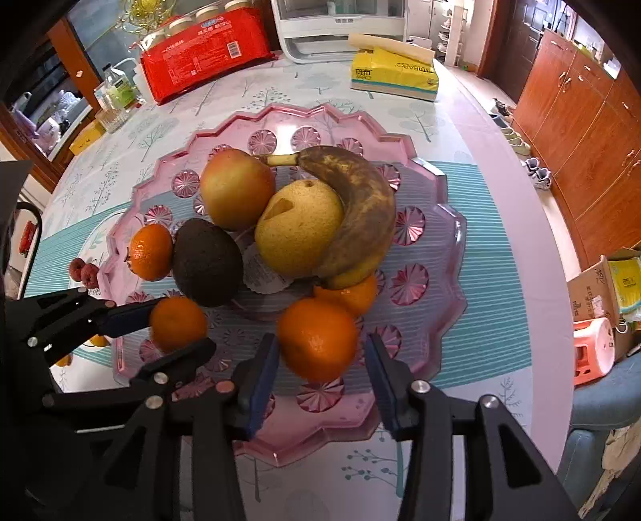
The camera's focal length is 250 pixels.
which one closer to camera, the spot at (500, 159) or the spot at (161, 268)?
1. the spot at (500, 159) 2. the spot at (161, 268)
2
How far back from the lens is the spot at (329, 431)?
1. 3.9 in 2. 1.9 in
1
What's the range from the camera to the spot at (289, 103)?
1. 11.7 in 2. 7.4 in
1
